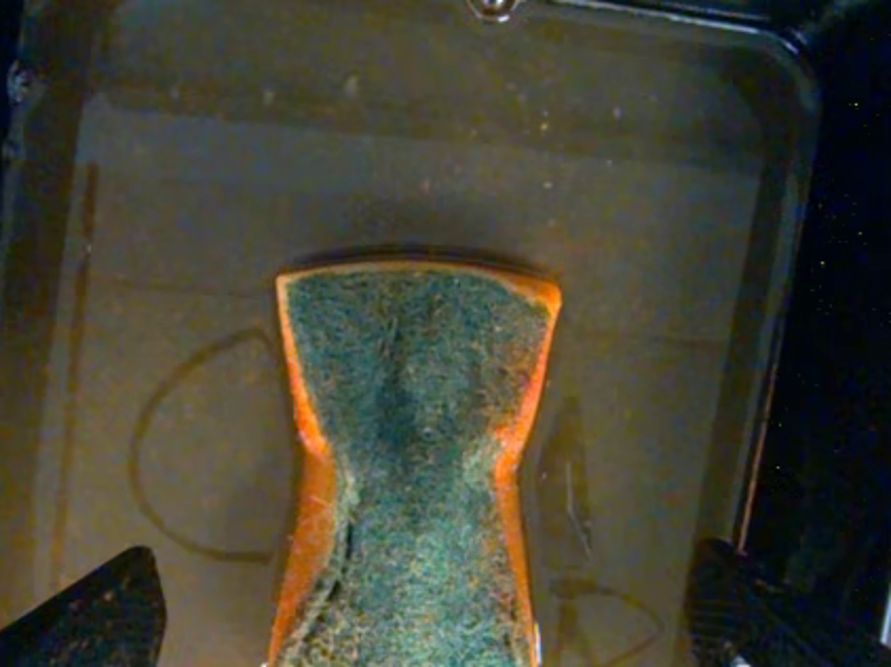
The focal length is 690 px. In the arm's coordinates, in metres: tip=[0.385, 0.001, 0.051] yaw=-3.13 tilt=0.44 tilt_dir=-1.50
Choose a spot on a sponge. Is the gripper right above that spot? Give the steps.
Sponge: pixel (419, 484)
Where the gripper would land: (429, 522)
Offset right in the image ~ -0.002 m
Offset up in the image ~ 0.007 m
Image right, in the arm's axes = (cos(yaw), sin(yaw)) = (cos(-3.13), sin(-3.13)) = (-1.000, -0.012)
Image up, in the arm's axes = (-sin(yaw), cos(yaw)) = (0.012, -1.000)
Move = offset right * image right + offset up * image up = -0.002 * (-1.000, -0.012) + 0.007 * (0.012, -1.000) = (0.002, -0.007) m
New position = tip + move = (0.385, 0.001) + (0.002, -0.007) = (0.387, -0.006) m
Length of the move = sqrt(0.002**2 + (-0.007)**2) = 0.007 m
Lined up (within 0.02 m)? 0.007 < 0.02, so yes
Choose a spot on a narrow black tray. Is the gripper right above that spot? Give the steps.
Narrow black tray: pixel (176, 210)
Where the gripper would land: (429, 522)
Offset right in the image ~ -0.057 m
Offset up in the image ~ 0.061 m
Image right, in the arm's axes = (cos(yaw), sin(yaw)) = (cos(-3.13), sin(-3.13)) = (-1.000, -0.012)
Image up, in the arm's axes = (-sin(yaw), cos(yaw)) = (0.012, -1.000)
Move = offset right * image right + offset up * image up = -0.057 * (-1.000, -0.012) + 0.061 * (0.012, -1.000) = (0.058, -0.060) m
New position = tip + move = (0.385, 0.001) + (0.058, -0.060) = (0.443, -0.059) m
Length of the move = sqrt(0.058**2 + (-0.060)**2) = 0.083 m
Lined up (within 0.02 m)? 0.083 >= 0.02, so no
